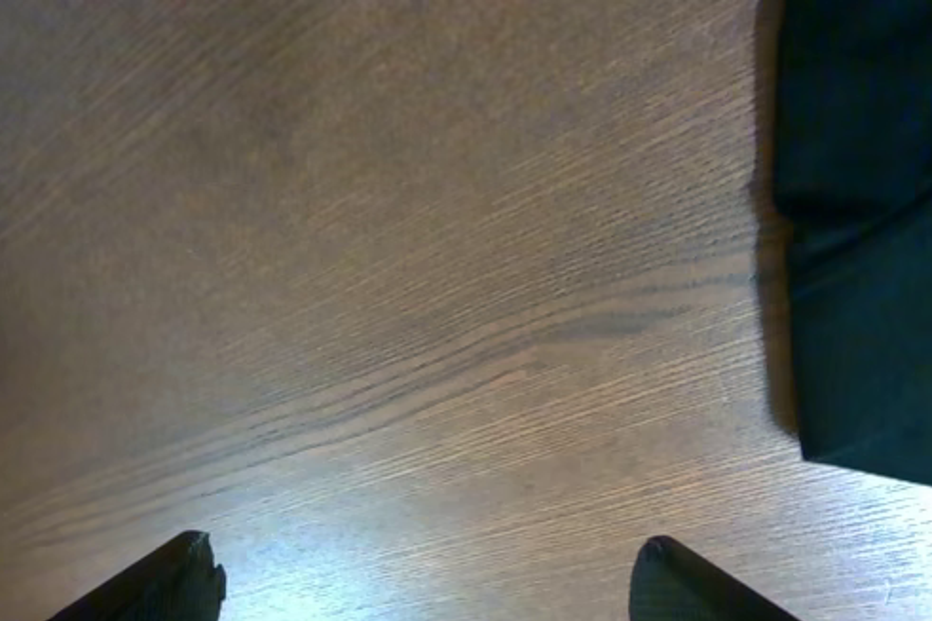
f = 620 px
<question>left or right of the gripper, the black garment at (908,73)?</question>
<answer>Easy: right.</answer>
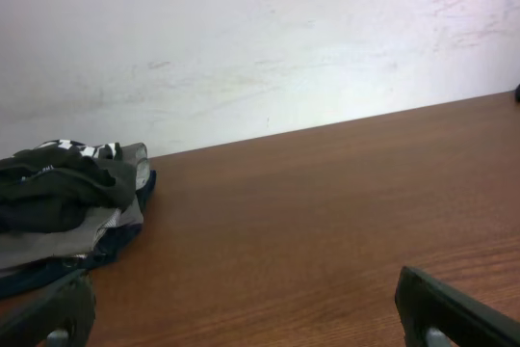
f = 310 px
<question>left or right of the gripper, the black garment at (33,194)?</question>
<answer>Easy: left.</answer>
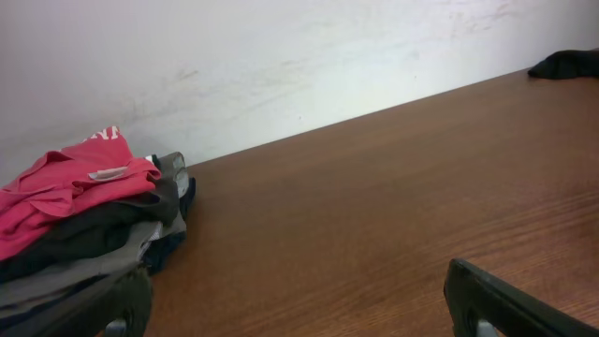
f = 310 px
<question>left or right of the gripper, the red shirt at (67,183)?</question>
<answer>Easy: left.</answer>
